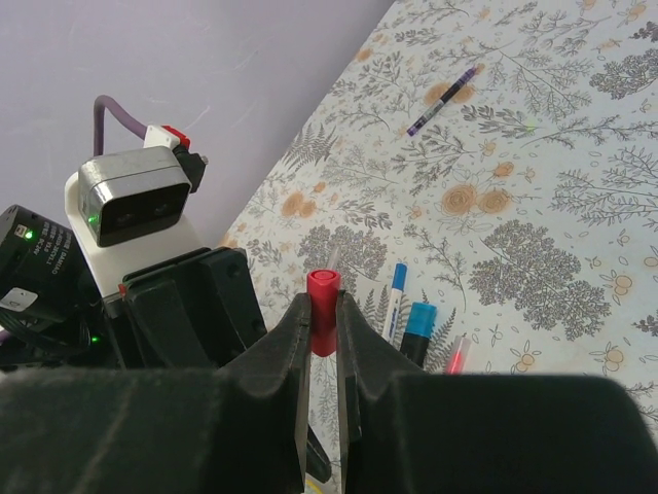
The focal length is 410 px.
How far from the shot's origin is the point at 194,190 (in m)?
0.209

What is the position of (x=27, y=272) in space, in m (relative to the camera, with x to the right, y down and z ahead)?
(-0.168, 0.011, 0.222)

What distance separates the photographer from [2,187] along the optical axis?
0.561 m

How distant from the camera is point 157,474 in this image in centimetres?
3.0

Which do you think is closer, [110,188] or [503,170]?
[110,188]

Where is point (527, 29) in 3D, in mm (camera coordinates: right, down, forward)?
(246, -274, 494)

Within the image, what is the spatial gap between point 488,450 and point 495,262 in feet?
1.270

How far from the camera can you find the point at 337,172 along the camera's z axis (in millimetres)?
604

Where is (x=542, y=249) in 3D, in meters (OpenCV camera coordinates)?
(0.194, -0.002, 0.366)

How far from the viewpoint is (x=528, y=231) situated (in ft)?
1.252

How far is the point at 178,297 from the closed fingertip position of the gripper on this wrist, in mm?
83

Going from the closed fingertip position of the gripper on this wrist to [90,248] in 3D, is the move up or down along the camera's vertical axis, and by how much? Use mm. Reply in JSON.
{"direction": "up", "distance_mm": 21}

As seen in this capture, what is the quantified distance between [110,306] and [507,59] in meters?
0.515

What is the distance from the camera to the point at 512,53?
0.492 meters

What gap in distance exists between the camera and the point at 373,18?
75.1 cm

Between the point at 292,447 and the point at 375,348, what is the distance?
2.8cm

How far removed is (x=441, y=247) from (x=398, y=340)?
109 millimetres

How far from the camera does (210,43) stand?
62.5 centimetres

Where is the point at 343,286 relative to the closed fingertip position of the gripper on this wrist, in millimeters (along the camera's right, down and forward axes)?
(19, 24, 347)

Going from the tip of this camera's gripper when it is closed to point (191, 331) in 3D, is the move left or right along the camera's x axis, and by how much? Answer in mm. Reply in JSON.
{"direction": "left", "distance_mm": 65}

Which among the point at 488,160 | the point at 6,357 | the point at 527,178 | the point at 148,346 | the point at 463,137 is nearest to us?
the point at 148,346

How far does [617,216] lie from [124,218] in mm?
371

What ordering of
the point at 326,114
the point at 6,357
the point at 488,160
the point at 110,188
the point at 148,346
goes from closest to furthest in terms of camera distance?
the point at 110,188
the point at 148,346
the point at 6,357
the point at 488,160
the point at 326,114

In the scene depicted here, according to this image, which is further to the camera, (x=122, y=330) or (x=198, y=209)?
(x=198, y=209)

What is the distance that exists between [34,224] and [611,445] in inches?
10.94

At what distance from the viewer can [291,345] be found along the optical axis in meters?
0.096

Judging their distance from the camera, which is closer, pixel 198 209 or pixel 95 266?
pixel 95 266
